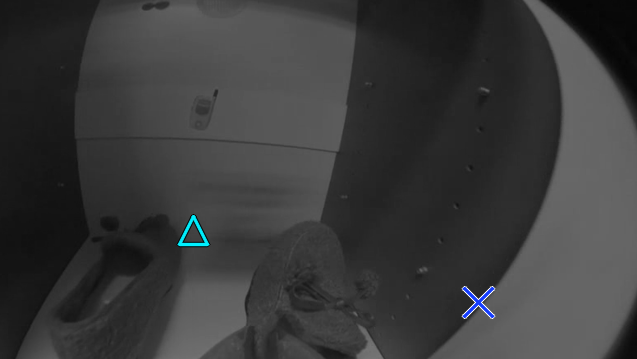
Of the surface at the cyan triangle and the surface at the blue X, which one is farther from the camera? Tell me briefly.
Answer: Farther: the surface at the cyan triangle
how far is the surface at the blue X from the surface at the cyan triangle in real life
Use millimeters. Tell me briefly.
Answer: About 333 millimeters, straight-line.
